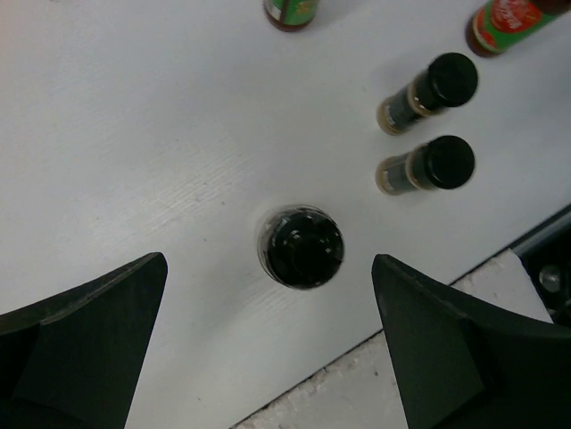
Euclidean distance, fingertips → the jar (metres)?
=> The fingertips are 0.07 meters from the jar.
